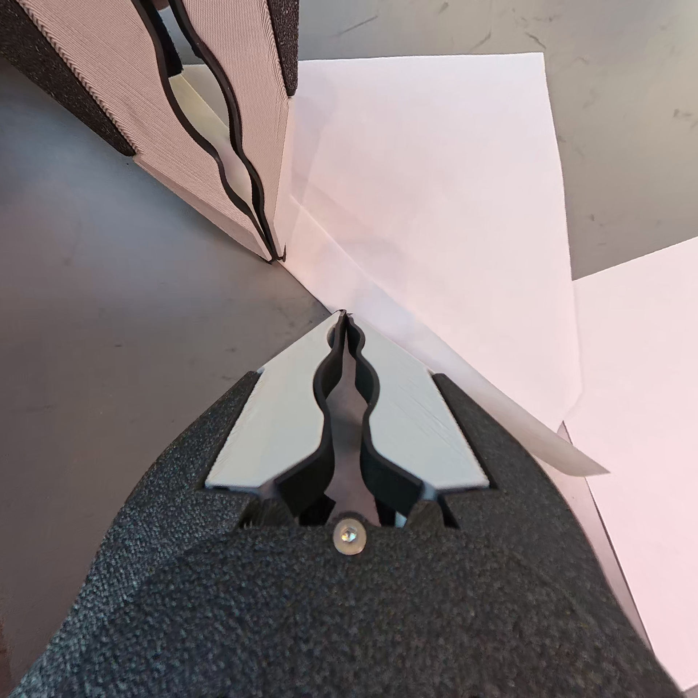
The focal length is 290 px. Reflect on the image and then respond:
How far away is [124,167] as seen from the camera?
0.15 metres

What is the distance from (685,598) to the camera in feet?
0.51

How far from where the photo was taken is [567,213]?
0.17 meters

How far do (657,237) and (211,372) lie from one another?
0.849 ft

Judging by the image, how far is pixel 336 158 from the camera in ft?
0.53

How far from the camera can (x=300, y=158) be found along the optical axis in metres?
0.16

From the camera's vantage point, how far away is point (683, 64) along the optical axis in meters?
0.18

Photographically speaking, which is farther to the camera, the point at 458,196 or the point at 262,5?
the point at 458,196

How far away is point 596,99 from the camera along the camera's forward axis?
172mm

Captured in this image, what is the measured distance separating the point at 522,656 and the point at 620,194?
0.744ft

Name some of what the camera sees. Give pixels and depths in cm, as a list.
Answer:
- paper (434, 189): 16.2 cm

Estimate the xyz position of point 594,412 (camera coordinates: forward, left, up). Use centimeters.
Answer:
(15.9, -13.3, -3.4)

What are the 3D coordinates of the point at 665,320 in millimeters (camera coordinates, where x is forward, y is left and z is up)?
(165, -178, 16)

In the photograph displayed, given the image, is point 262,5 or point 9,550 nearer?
point 262,5

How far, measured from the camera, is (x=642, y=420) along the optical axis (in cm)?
16.0

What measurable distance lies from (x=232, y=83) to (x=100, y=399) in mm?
148

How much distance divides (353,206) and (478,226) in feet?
0.23

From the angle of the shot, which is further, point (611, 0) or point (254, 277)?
point (611, 0)
